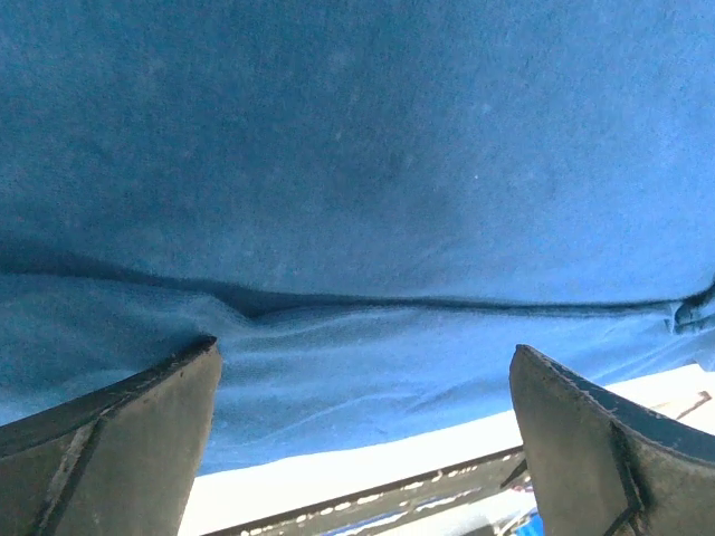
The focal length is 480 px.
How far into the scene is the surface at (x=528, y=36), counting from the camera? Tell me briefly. It's about 10.5 cm away.
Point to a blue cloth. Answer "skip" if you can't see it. (x=378, y=168)
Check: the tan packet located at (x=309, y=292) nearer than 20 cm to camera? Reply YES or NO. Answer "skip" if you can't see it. skip
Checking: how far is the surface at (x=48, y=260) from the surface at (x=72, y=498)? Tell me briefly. I'd say 5.3 cm.
